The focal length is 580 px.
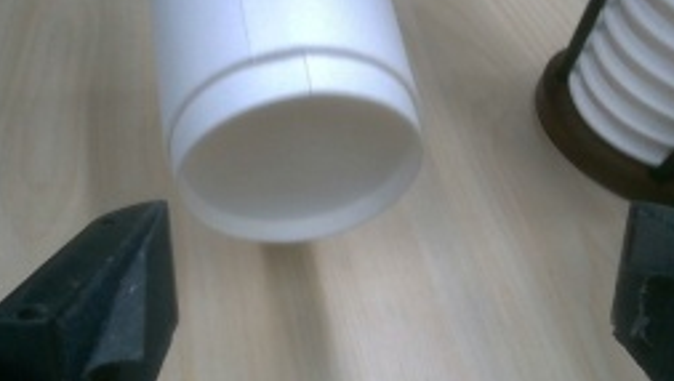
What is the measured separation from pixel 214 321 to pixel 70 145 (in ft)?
0.29

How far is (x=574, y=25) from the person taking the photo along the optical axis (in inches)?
12.67

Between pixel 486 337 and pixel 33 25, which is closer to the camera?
pixel 486 337

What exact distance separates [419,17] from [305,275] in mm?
172

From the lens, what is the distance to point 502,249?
0.21m

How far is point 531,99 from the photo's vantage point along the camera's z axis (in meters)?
0.27

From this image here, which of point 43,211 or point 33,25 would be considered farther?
point 33,25

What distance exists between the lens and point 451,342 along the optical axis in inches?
7.09

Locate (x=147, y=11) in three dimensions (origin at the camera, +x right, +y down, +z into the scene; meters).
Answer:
(-0.087, -0.083, 0.269)

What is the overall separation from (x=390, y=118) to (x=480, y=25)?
20.7cm

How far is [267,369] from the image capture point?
16.6cm

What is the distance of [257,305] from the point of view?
179 millimetres

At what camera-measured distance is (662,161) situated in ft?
0.74

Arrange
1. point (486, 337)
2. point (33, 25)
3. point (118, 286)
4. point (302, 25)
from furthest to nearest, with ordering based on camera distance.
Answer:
point (33, 25) > point (486, 337) > point (302, 25) > point (118, 286)

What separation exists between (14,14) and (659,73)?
0.27 metres

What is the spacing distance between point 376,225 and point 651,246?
0.406 feet

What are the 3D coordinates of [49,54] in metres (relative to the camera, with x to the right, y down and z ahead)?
(-0.119, -0.056, 0.241)

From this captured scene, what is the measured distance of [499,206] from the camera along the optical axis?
221 millimetres

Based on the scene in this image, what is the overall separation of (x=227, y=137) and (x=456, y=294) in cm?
10.6

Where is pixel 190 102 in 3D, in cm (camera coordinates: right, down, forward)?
(-3.0, -1.8, 12.1)

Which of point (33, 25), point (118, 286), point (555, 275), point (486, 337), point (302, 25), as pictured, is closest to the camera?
point (118, 286)

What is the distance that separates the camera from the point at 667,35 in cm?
20.3

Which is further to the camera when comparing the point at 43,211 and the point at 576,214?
the point at 576,214
